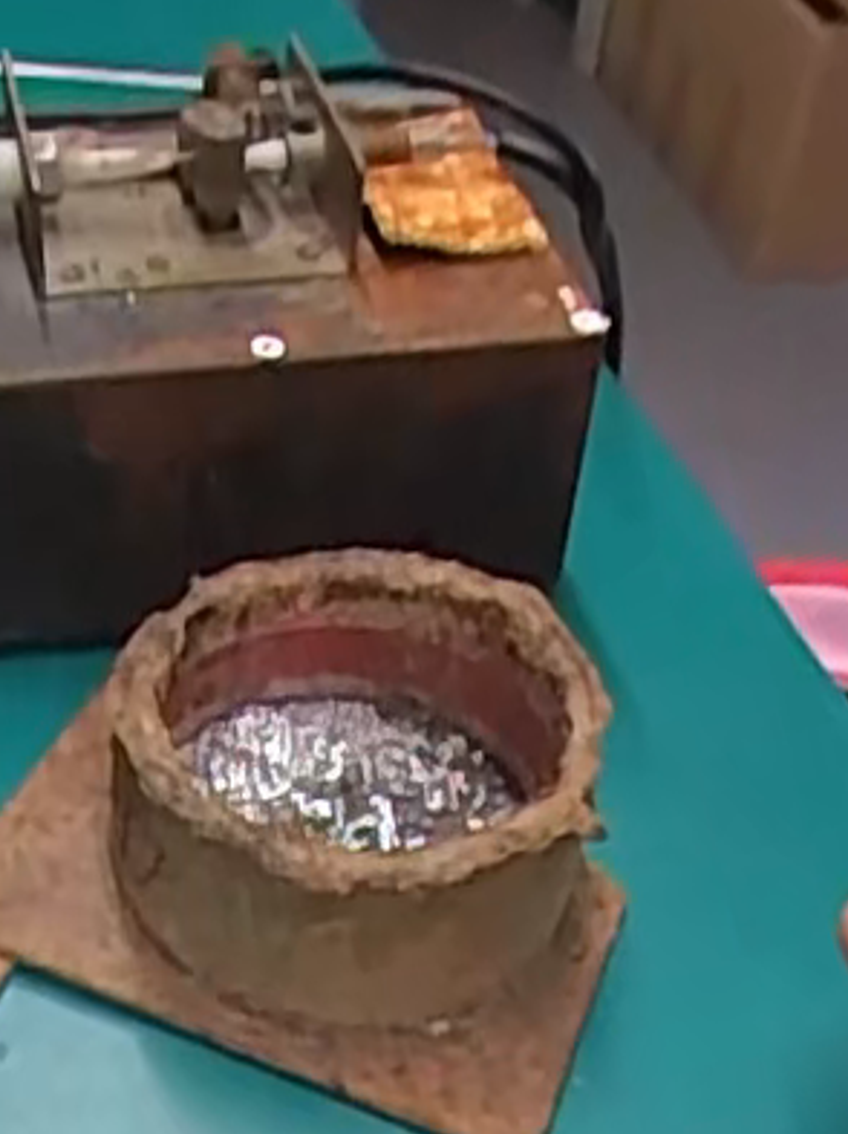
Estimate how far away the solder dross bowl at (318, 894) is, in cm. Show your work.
Opposite edges: (109, 787), (596, 787)
Real span ≈ 8.6 cm
Apparent span = 596 − 109 = 487 px
Focal length ≈ 1740 px
Depth = focal length × real span ÷ apparent span = 1740 × 8.6 ÷ 487 = 30.7 cm
